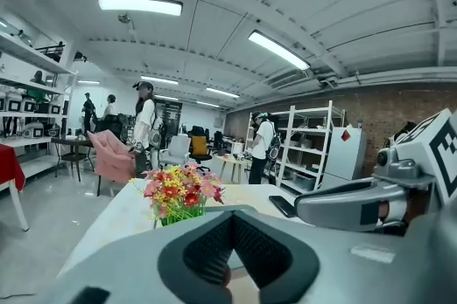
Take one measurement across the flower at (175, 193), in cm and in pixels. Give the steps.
True size ≈ 12.5 cm
Opposite edges: (150, 200), (218, 181)
Size in pixels = √((218 - 150)² + (200 - 181)²) = 71 px
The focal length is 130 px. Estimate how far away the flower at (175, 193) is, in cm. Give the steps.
Depth = focal length · true size / size in pixels = 130 · 12.5 / 71 = 22.9 cm
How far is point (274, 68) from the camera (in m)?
2.890
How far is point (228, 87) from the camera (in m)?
4.838
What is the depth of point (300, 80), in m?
2.685
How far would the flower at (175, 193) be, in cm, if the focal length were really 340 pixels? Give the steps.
Depth = focal length · true size / size in pixels = 340 · 12.5 / 71 = 59.9 cm
